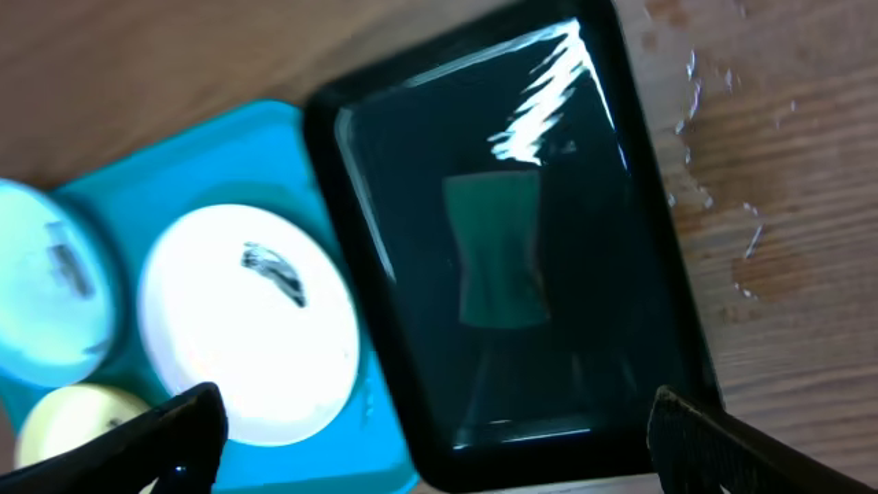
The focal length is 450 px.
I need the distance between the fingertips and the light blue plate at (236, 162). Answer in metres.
around 0.291 meters

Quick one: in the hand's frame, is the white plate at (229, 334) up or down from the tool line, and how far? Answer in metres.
down by 0.139 meters

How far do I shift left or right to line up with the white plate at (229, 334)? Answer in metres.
left by 0.164 meters

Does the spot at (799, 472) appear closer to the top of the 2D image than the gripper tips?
no

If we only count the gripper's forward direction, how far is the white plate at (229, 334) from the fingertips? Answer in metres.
around 0.218 meters

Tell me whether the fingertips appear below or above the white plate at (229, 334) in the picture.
below

